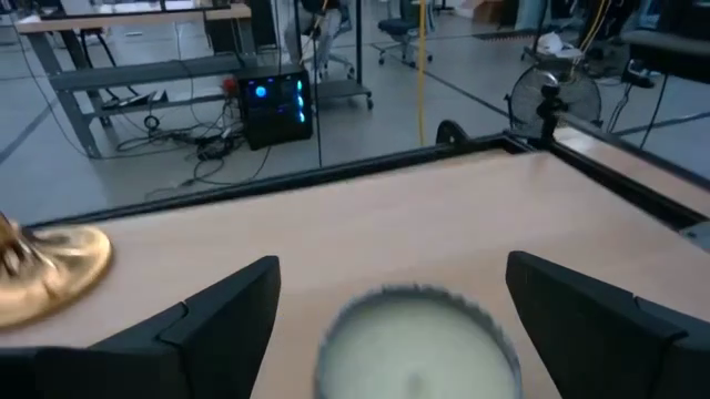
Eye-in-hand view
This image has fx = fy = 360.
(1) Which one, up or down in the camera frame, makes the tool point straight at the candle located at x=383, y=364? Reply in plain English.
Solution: Move the hand down.
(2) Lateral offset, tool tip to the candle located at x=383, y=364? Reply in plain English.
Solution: From here, 0.2 cm left.
